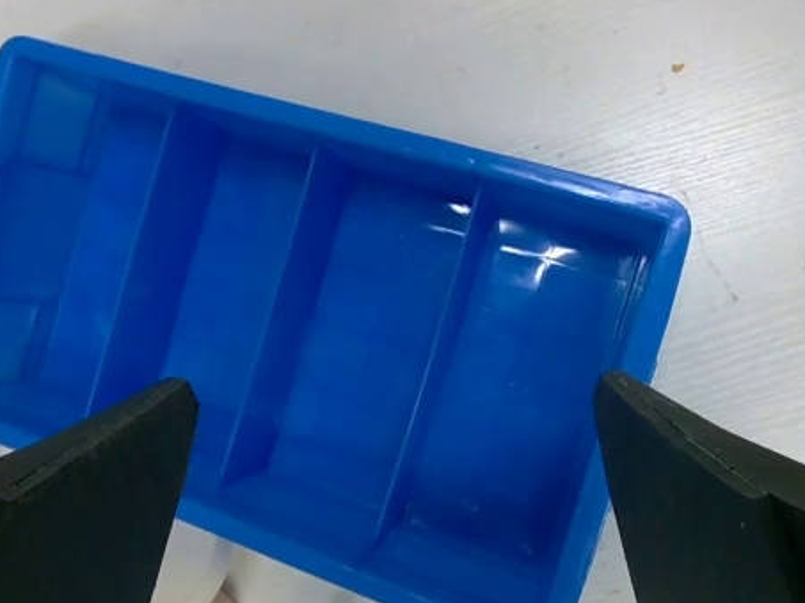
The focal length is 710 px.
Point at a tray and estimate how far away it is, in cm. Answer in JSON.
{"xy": [654, 328], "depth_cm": 28.6}
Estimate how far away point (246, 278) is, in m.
0.405
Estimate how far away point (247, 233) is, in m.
0.406
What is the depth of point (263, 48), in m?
0.412
